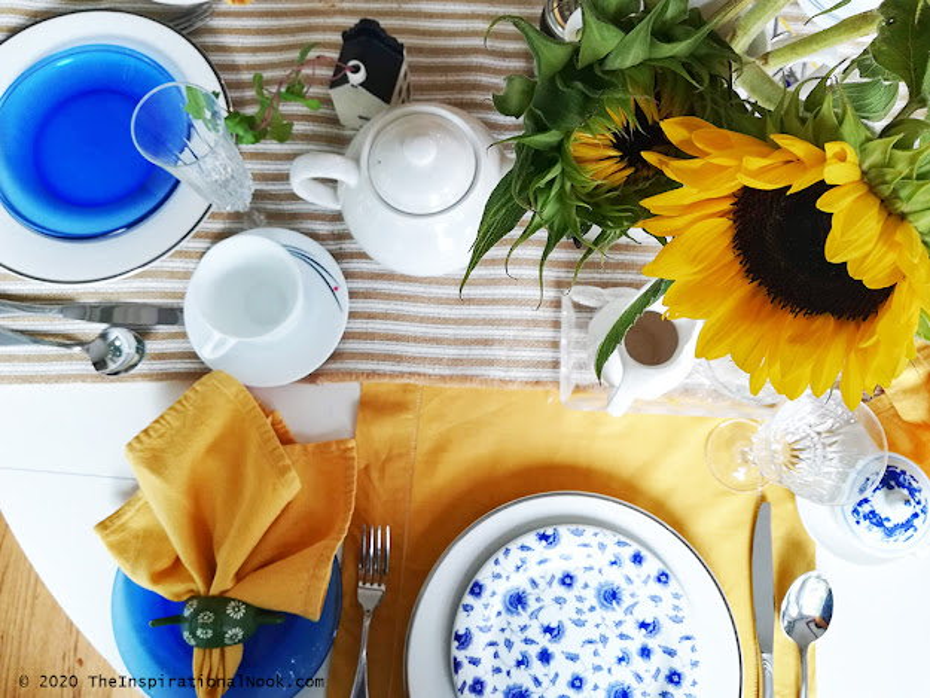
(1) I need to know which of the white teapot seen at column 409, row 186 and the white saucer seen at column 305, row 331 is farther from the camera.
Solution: the white saucer
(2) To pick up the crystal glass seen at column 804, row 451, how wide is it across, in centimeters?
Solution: approximately 8.6 cm
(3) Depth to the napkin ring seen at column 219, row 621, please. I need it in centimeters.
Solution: approximately 75.1 cm
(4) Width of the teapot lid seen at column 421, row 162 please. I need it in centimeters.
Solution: approximately 7.8 cm
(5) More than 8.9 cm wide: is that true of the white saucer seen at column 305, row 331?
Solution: yep
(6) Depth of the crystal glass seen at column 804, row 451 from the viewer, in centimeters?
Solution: approximately 82.4 cm
